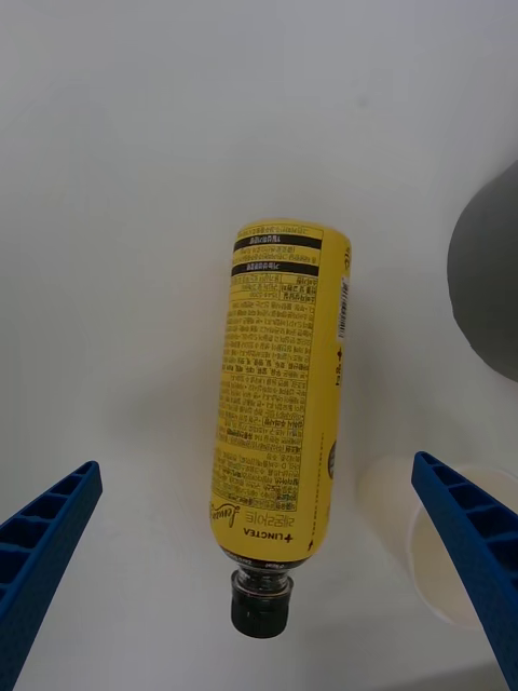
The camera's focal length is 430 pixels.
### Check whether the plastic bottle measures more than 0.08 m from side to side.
No

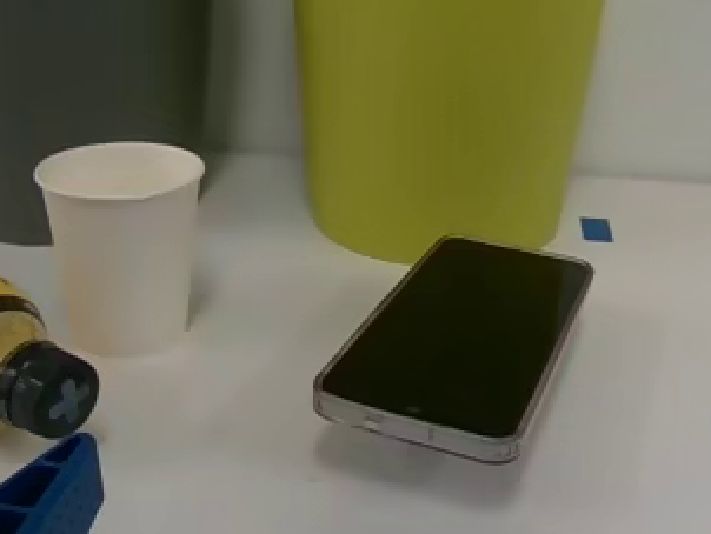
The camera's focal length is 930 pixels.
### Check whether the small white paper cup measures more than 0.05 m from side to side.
Yes

